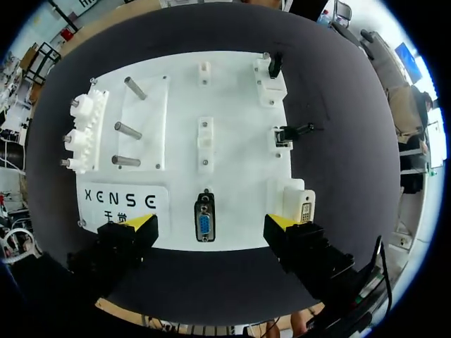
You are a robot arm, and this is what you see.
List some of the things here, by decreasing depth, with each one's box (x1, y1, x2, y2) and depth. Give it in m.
white plastic board: [77, 51, 291, 251]; 0.160 m
white plastic bracket: [197, 117, 214, 173]; 0.153 m
white plastic bracket: [199, 61, 211, 87]; 0.149 m
white plastic bracket: [267, 127, 293, 157]; 0.144 m
white plastic bracket: [253, 58, 288, 107]; 0.142 m
metal peg: [124, 77, 147, 100]; 0.111 m
metal peg: [114, 122, 142, 140]; 0.107 m
metal peg: [111, 155, 141, 167]; 0.105 m

